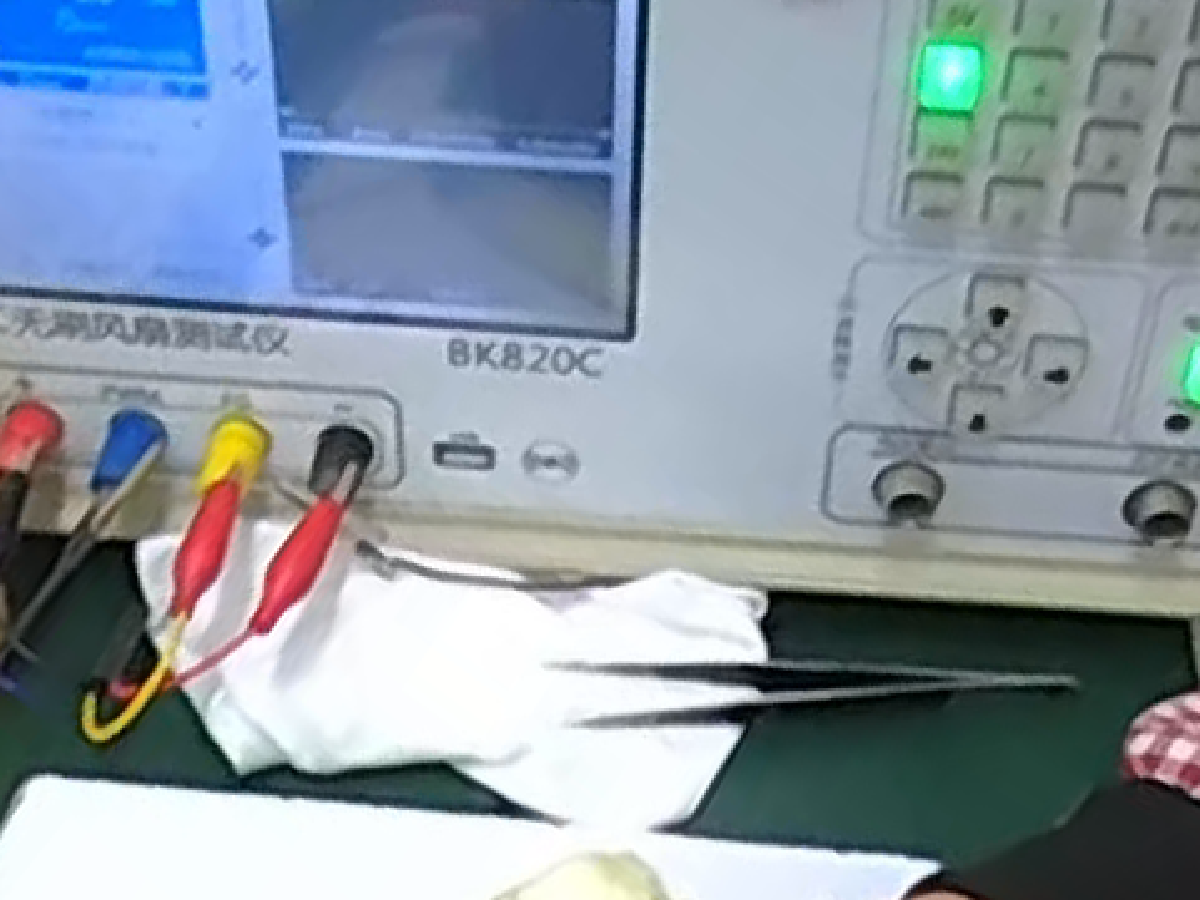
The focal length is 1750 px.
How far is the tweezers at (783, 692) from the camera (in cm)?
40.3
